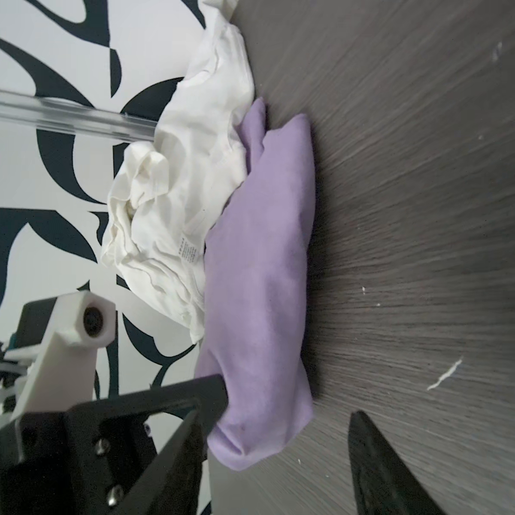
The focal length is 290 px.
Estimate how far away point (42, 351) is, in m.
0.17
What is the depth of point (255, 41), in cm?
27.8
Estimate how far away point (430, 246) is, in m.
0.13
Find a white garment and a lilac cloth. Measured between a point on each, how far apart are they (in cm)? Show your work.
White garment: at (177, 179), depth ≈ 34.2 cm
Lilac cloth: at (257, 240), depth ≈ 19.2 cm
Difference in the image plane ≈ 13.1 cm
Depth difference = 34.2 - 19.2 = 15.0 cm
Distance = √(difference in the image plane² + depth difference²) = √(13.1² + 15.0²) = 19.9 cm
